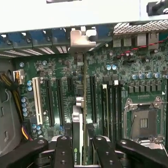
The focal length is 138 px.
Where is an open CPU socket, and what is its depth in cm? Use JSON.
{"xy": [142, 120], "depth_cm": 26.4}
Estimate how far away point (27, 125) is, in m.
0.247
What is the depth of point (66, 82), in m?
0.254
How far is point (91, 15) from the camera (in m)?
0.097
